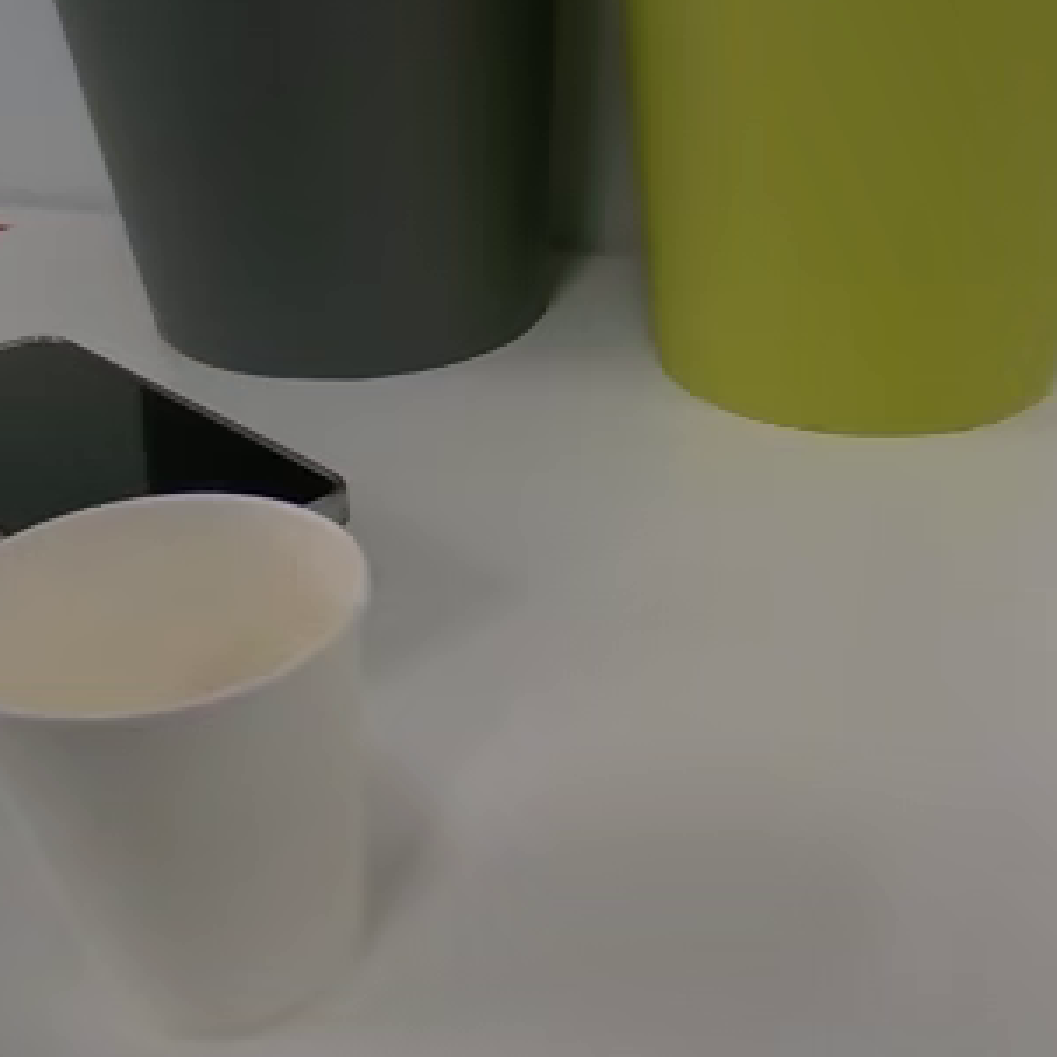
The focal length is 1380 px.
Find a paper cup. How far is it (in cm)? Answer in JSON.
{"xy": [190, 726], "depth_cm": 20.7}
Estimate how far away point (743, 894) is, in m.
0.296
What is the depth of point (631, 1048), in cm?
26.1
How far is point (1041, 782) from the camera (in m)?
0.330
